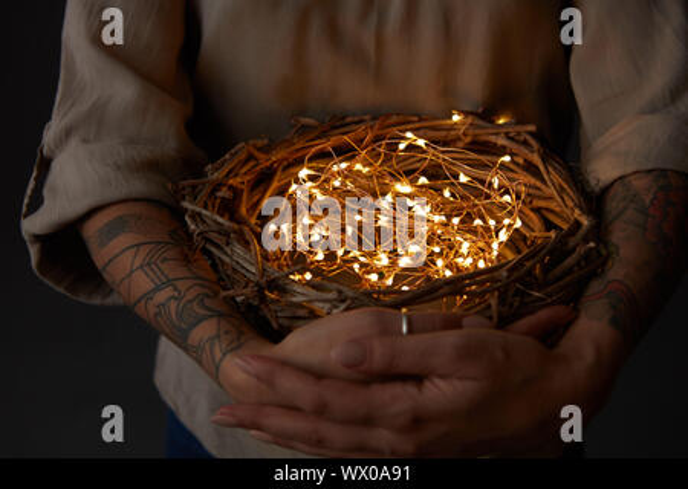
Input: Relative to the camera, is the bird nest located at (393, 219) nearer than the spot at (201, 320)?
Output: No.
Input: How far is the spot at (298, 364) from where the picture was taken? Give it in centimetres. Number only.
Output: 45.7
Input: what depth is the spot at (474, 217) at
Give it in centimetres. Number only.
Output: 58.5
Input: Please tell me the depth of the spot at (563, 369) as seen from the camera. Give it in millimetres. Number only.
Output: 464
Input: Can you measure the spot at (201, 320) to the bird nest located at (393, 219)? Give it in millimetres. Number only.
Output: 136
